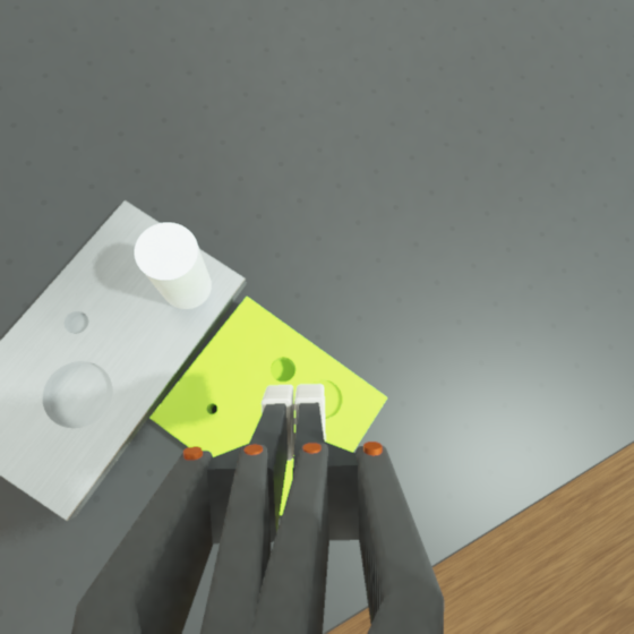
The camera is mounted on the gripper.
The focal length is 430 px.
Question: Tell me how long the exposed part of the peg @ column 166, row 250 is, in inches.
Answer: 2.1 in

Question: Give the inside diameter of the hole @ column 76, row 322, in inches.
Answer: 0.5 in

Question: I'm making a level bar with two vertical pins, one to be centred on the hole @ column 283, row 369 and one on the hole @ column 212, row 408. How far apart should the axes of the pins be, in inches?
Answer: 1.7 in

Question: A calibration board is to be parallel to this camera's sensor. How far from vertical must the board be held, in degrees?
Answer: 75°

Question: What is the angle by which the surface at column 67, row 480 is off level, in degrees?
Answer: 0°

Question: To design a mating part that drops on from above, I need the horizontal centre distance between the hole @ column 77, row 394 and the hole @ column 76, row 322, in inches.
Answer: 1.6 in

